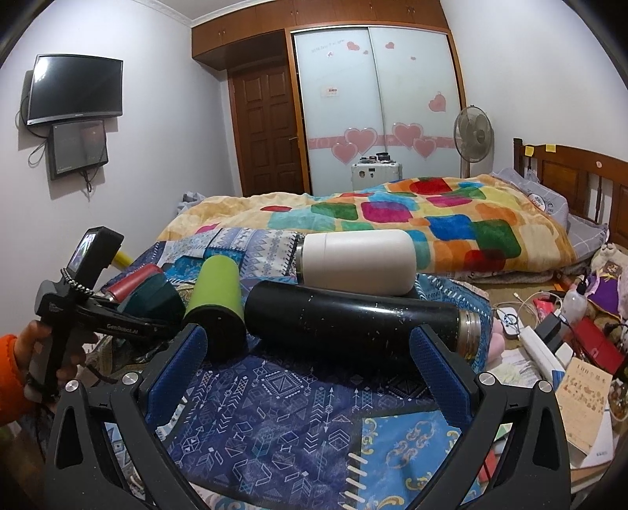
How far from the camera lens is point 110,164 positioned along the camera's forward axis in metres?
1.061

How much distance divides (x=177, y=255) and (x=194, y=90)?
2.222 meters

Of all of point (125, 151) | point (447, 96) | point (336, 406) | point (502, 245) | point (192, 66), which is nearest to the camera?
point (336, 406)

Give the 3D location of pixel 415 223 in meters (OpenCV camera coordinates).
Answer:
(0.328, -0.112, 0.676)

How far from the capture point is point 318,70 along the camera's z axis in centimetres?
167.0

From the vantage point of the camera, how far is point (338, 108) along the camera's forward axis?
1813 mm

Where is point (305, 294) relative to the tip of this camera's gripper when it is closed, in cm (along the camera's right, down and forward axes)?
(-0.2, -0.7, 8.3)

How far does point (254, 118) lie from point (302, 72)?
961 millimetres

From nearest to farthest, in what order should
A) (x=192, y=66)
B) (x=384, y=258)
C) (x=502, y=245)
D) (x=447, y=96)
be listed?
(x=384, y=258) → (x=502, y=245) → (x=447, y=96) → (x=192, y=66)

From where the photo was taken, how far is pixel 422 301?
0.178 meters

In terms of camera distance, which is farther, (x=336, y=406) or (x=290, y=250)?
(x=290, y=250)

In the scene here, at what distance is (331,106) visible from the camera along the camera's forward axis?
71.27 inches

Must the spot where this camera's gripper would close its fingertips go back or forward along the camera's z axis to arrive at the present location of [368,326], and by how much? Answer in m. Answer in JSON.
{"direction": "forward", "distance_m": 0.045}

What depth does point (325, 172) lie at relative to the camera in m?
2.079

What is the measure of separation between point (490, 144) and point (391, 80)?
3.309 feet

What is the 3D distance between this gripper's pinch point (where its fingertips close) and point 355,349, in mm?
69

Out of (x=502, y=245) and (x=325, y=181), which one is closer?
(x=502, y=245)

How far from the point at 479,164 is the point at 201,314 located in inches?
86.13

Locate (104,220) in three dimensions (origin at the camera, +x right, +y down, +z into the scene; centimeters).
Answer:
(-120.6, -23.9, 106.1)

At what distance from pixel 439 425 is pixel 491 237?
25.35 inches

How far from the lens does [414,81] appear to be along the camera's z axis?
1.549m

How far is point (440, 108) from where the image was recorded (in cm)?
161.0

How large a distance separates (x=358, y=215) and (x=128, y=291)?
0.639 m

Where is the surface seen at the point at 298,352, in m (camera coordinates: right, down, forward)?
(-0.008, 0.091, 0.227)

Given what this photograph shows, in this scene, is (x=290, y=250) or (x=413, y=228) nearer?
(x=290, y=250)

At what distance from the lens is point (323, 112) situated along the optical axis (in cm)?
184.8

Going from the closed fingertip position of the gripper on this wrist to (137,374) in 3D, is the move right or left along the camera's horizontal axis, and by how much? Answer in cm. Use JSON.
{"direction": "left", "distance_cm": 6.2}
